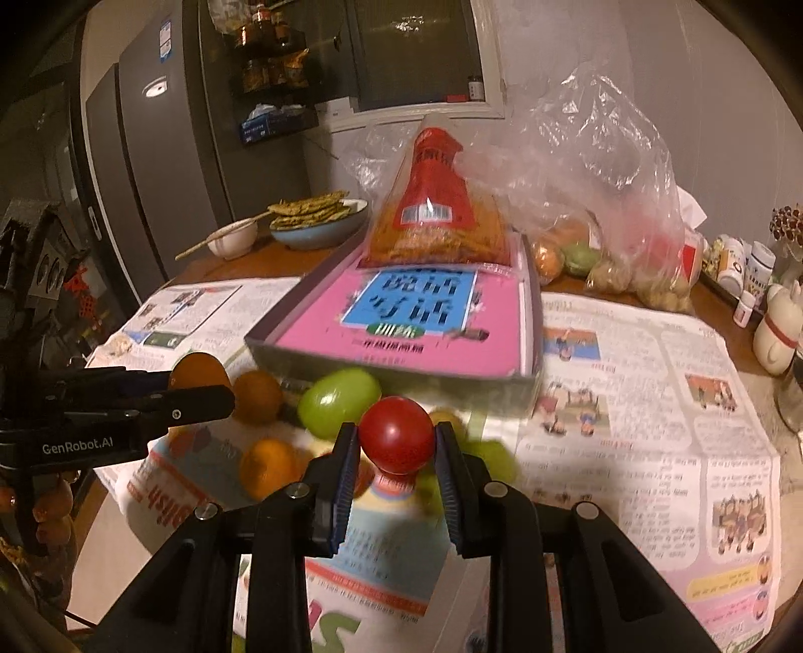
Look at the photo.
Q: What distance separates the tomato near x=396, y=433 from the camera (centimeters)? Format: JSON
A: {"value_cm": 10.5}
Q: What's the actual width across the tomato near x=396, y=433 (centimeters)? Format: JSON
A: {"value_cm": 2.9}
